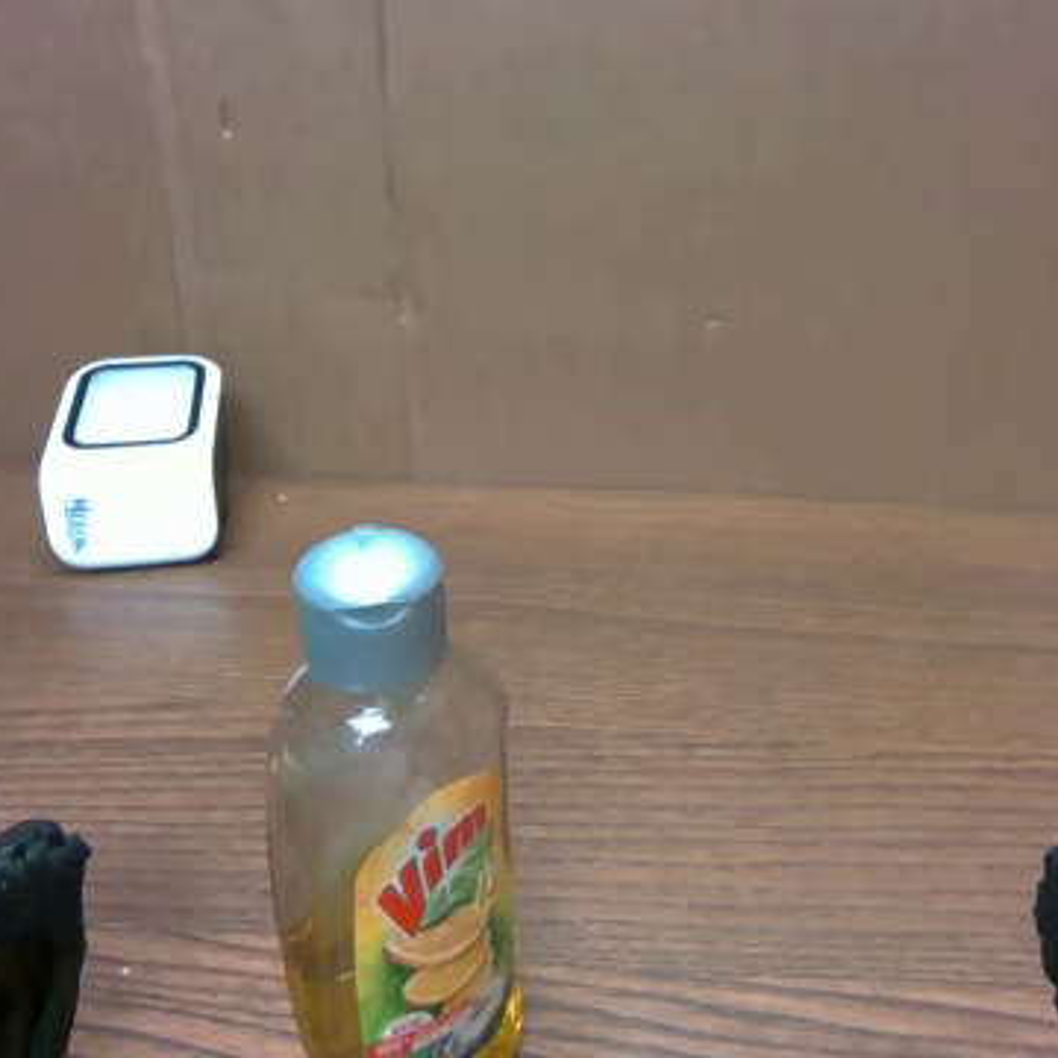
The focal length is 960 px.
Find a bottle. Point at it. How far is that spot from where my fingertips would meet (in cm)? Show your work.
Where the fingertips would meet: pixel (583, 873), depth ~ 9.5 cm
Bottle: pixel (389, 806), depth ~ 20.6 cm
Forward = object depth - fingertip depth = 20.6 - 9.5 = 11.1 cm
Right of the fingertips ~ -4.2 cm
Down from the fingertips ~ 2.6 cm
Straight-line distance = sqrt(forward**2 + right**2 + down**2) = sqrt(11.1**2 + (-4.2)**2 + 2.6**2) = 12.1 cm
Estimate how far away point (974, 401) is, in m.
0.581
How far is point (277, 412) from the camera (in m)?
0.640
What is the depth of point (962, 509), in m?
0.611
